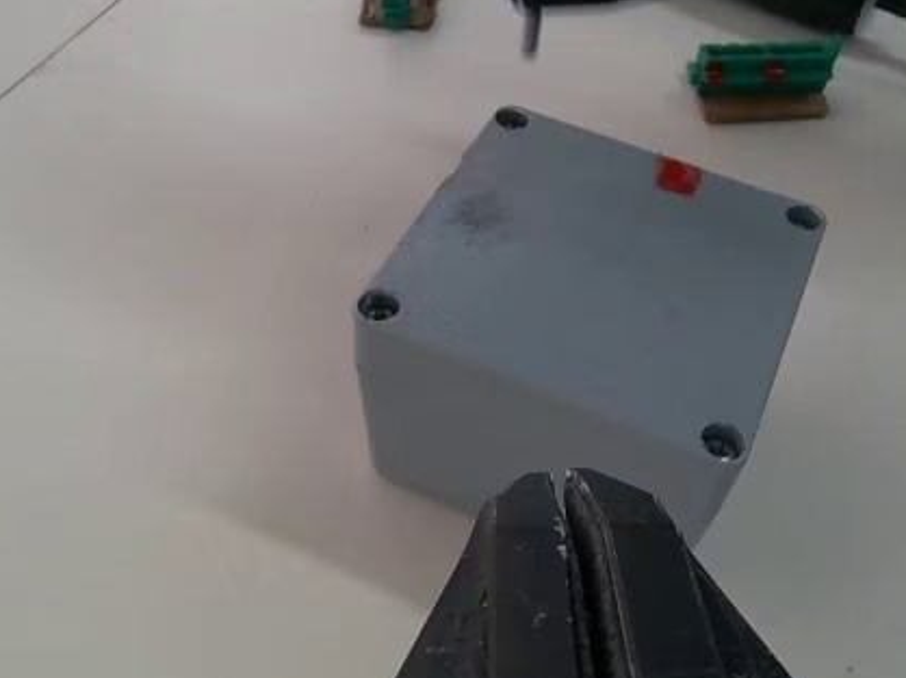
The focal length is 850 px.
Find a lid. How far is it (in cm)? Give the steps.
Position in the image: (592, 256)
Edges: (419, 219), (785, 341)
Size in pixels = sqrt((785 - 419)^2 + (341 - 219)^2) = 386 px
Real size: about 7.4 cm
Depth = focal length * real size / size in pixels = 850 * 7.4 / 386 = 16.3 cm
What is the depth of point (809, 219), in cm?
18.0
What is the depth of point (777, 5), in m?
0.30
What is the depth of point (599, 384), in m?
0.15
